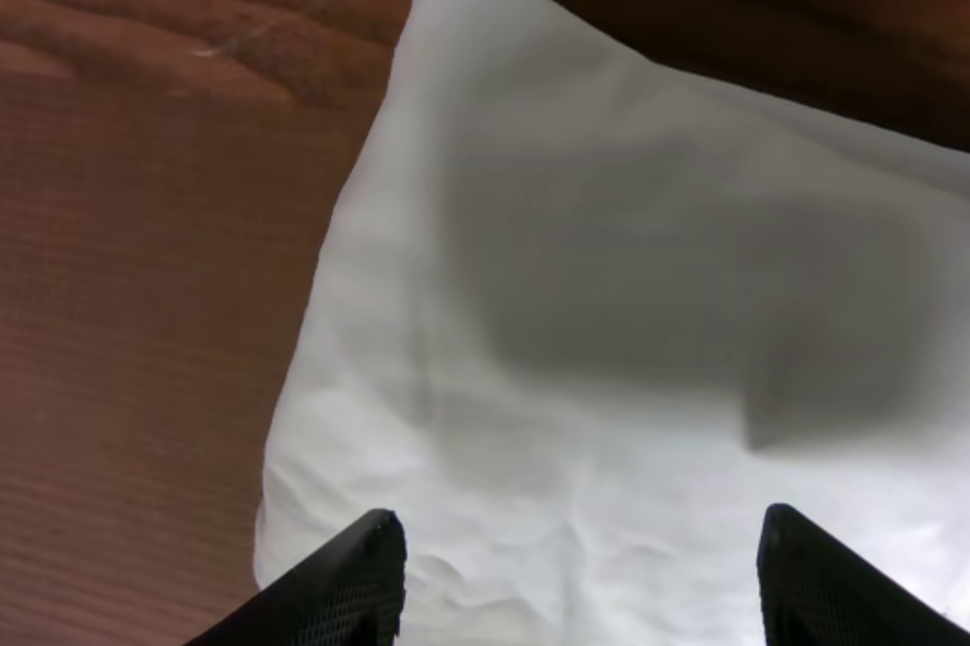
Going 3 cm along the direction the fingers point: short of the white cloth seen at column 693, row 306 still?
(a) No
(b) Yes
b

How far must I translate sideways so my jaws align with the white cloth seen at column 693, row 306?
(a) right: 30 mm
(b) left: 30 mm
a

